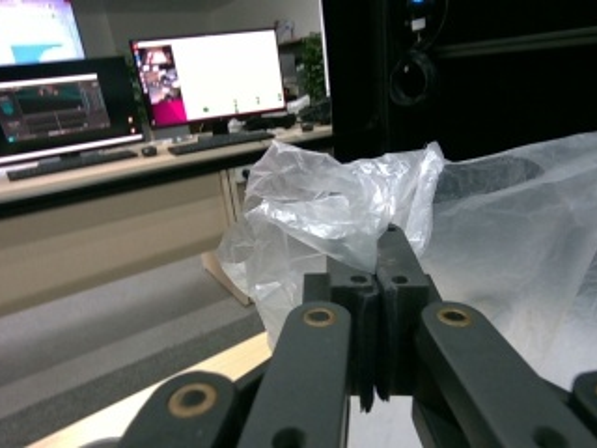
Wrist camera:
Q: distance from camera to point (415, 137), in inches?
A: 54.3 in.
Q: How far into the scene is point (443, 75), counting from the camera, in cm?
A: 122.2 cm.
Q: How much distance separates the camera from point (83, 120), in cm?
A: 174.7 cm.
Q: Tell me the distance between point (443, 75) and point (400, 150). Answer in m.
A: 0.307 m.
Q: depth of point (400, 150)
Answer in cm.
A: 144.9 cm.
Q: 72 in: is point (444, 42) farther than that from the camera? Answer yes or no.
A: No.
